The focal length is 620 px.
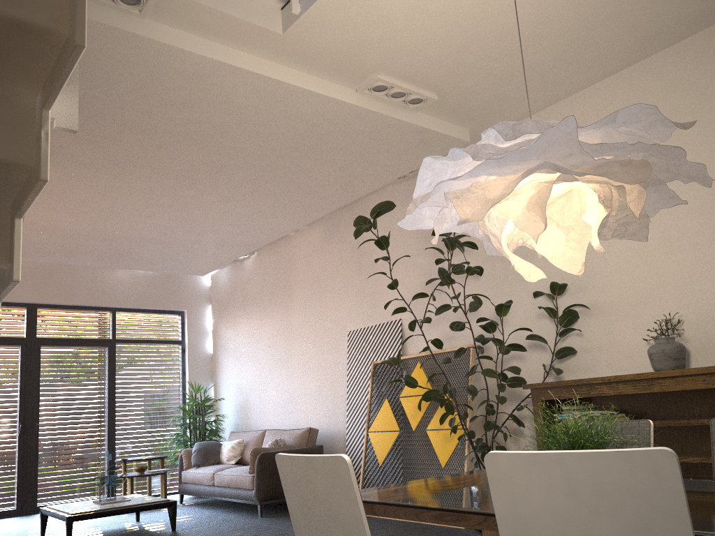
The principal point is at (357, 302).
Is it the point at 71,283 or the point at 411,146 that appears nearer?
the point at 411,146

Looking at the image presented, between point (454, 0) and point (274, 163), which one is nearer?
point (454, 0)

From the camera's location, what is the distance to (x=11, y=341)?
28.2ft

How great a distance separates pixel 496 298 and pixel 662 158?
375cm

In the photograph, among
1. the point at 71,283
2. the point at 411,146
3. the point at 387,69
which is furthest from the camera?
the point at 71,283

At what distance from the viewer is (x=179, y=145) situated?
5.35 m

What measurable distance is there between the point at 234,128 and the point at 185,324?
18.7 feet

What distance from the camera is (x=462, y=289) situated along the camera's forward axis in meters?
6.05

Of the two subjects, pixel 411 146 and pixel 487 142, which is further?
pixel 411 146

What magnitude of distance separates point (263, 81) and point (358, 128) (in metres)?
1.09

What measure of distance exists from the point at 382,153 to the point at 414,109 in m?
0.69

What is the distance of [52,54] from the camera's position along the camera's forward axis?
4.25 feet

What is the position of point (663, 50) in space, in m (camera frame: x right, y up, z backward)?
(2.29, 1.88, -4.62)

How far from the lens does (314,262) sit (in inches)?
319

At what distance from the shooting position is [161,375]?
9.91 meters

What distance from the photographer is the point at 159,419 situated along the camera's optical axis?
976 centimetres

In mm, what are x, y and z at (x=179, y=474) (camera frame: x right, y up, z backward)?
(-2427, -2353, -8443)

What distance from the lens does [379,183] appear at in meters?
6.56

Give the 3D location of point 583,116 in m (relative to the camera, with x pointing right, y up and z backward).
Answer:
(1.87, 1.54, -5.12)

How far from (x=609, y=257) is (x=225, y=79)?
10.5 ft

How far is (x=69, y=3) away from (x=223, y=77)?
3.27 meters

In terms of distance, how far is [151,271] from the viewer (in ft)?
31.3

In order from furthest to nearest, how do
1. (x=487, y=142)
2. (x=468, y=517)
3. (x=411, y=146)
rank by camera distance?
(x=411, y=146)
(x=487, y=142)
(x=468, y=517)
